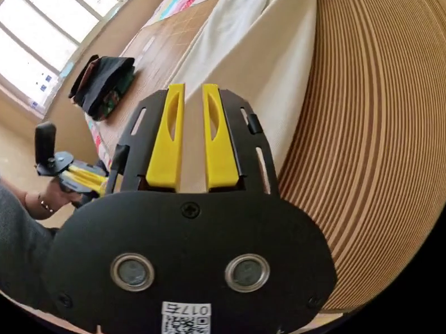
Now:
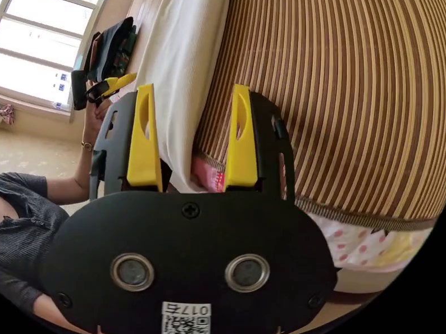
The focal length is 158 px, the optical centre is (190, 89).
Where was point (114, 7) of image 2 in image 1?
[120, 28]
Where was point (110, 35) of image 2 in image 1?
[108, 66]
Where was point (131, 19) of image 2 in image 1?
[132, 59]
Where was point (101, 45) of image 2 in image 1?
[96, 71]
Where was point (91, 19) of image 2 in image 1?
[93, 30]
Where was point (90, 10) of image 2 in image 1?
[96, 21]
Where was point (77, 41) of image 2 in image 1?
[73, 46]
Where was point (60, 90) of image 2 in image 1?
[41, 90]
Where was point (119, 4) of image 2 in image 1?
[125, 27]
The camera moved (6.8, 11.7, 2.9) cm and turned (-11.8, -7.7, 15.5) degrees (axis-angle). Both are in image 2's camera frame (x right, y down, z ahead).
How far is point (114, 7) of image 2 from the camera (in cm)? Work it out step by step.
Match in image 1: (120, 28)
Lens distortion: too large to triangulate
Estimated depth ≈ 148.7 cm
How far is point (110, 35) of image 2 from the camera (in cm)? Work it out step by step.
Match in image 1: (108, 66)
Lens distortion: too large to triangulate
Estimated depth ≈ 78.7 cm
